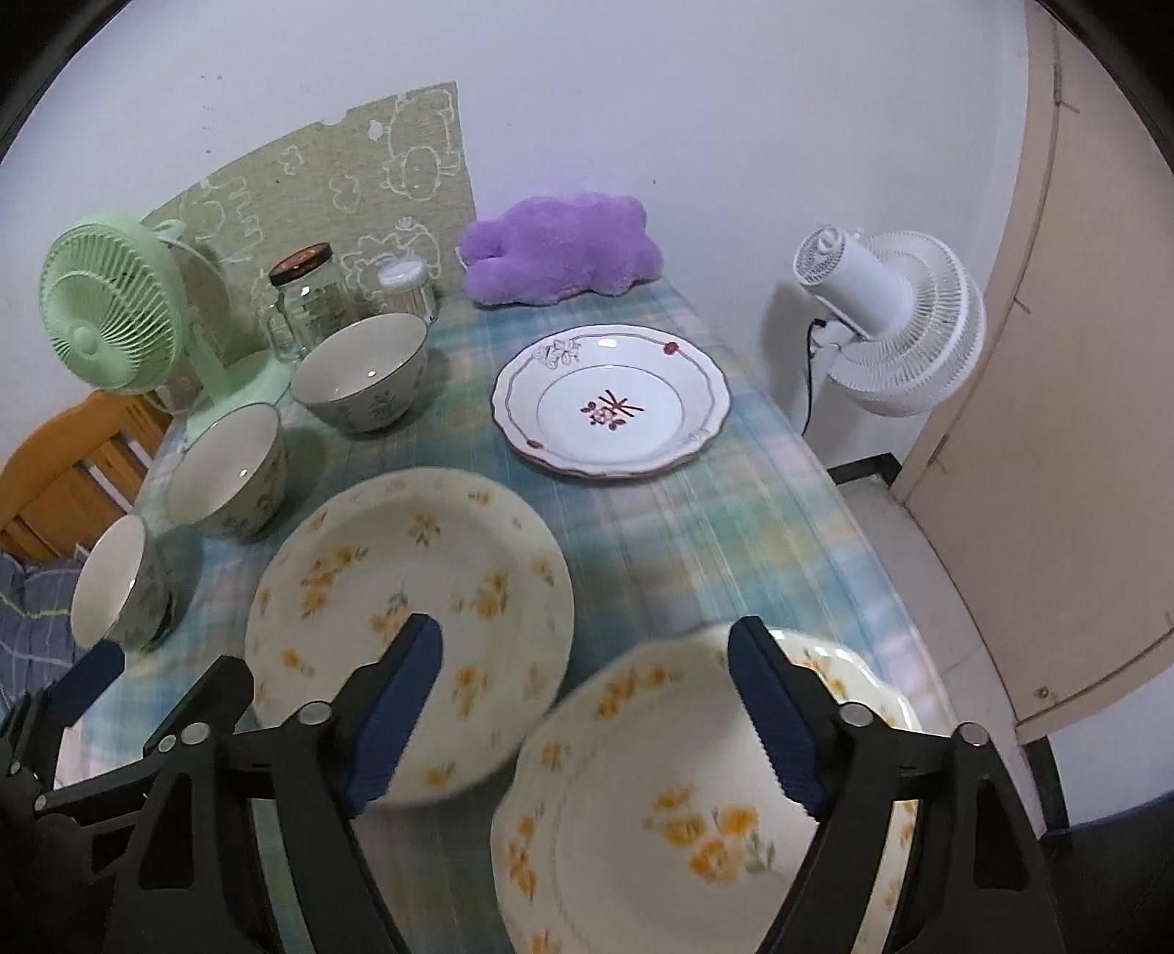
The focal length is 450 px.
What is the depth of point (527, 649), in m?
0.210
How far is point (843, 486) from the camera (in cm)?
118.4
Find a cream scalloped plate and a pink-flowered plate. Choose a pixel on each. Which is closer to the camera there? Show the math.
Cream scalloped plate: pixel (446, 544), depth: about 27.1 cm
Pink-flowered plate: pixel (596, 398), depth: about 35.7 cm
Depths: 27.1 < 35.7
Closer to the camera: cream scalloped plate
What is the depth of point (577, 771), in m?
0.181
